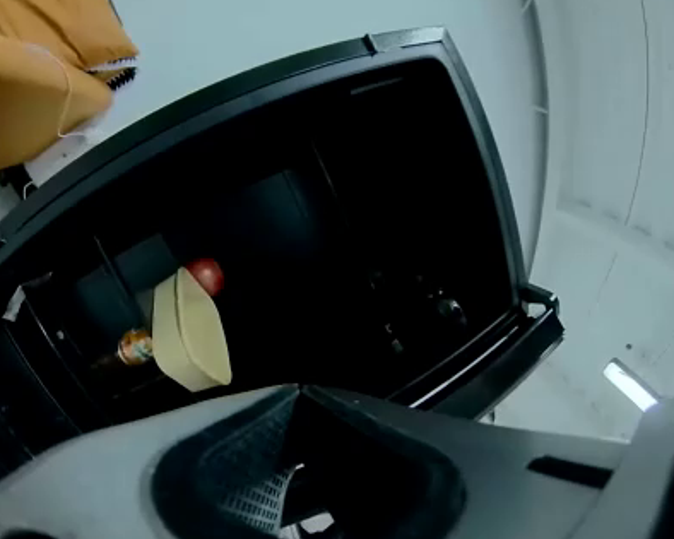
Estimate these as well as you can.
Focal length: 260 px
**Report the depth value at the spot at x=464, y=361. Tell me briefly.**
It's about 279 mm away.

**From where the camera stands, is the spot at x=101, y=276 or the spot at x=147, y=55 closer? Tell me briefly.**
The closer one is the spot at x=101, y=276.

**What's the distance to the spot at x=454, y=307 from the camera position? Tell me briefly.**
Maybe 324 mm.

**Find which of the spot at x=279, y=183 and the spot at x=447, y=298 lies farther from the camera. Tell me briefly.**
The spot at x=279, y=183, it's more distant.

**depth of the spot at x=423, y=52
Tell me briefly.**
I'd estimate 210 mm.

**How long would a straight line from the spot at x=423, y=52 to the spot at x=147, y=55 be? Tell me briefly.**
That's roughly 867 mm.

